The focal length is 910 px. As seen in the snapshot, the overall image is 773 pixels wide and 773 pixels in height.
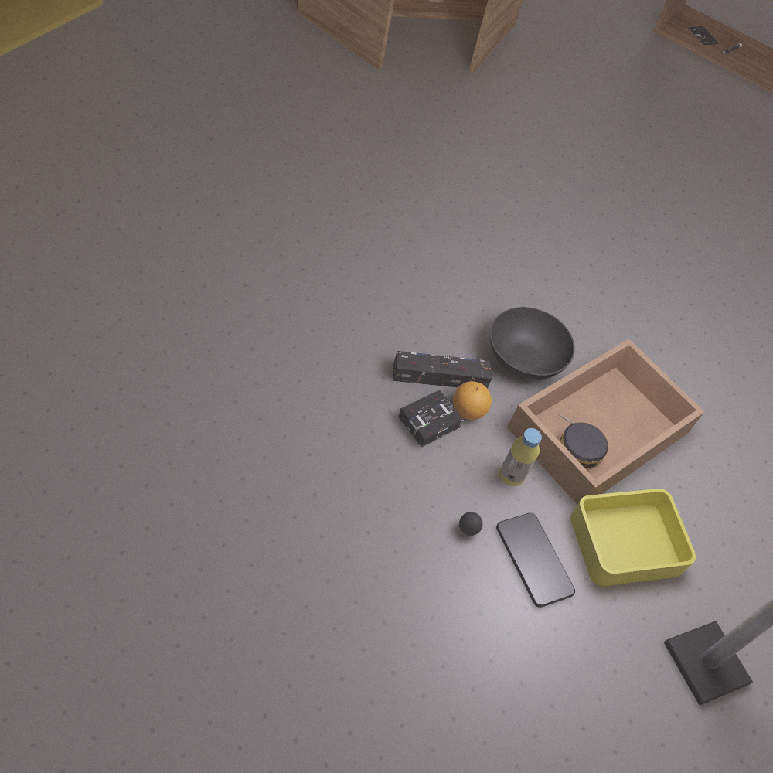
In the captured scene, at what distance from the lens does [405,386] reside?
171.1 centimetres

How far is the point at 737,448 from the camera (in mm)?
1753

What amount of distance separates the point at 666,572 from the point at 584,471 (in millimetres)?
214

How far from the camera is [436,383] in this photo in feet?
5.64

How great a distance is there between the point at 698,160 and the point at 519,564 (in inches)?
49.96

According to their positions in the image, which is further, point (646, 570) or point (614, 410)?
point (614, 410)

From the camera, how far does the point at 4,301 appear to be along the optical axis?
5.498 feet

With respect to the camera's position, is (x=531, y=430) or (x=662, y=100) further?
(x=662, y=100)

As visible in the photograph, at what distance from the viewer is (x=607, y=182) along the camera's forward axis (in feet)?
7.10

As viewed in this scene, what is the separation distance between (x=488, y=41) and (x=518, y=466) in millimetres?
1252

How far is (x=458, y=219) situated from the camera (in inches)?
78.93

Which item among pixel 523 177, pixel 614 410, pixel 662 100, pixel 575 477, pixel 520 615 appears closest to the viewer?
pixel 520 615

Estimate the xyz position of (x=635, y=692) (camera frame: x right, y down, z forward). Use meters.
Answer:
(0.390, 0.480, 1.432)

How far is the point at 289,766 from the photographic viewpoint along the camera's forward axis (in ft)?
4.22

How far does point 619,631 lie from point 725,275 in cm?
92.9

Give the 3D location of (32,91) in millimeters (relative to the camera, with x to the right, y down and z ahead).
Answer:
(-782, -652, 2023)

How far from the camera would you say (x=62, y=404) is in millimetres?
1569
